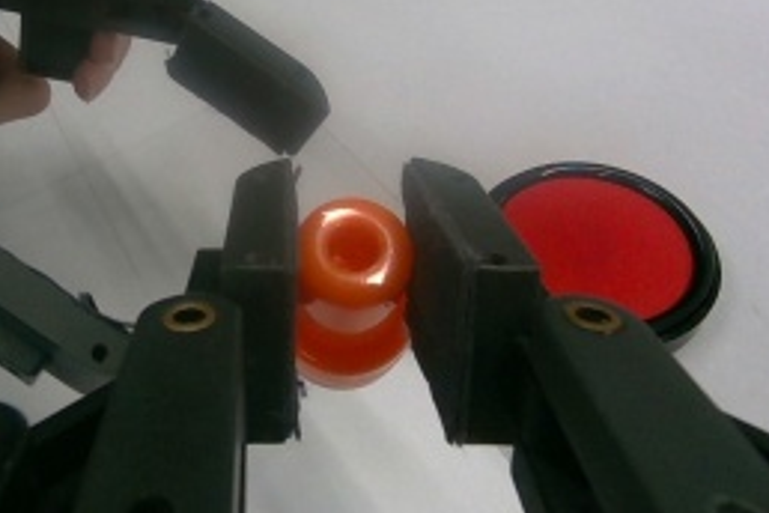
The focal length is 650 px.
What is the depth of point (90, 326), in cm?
11.2
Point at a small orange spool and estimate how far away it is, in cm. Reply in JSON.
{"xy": [353, 237], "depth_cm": 9.6}
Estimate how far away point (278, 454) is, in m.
0.176
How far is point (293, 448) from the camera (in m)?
0.176
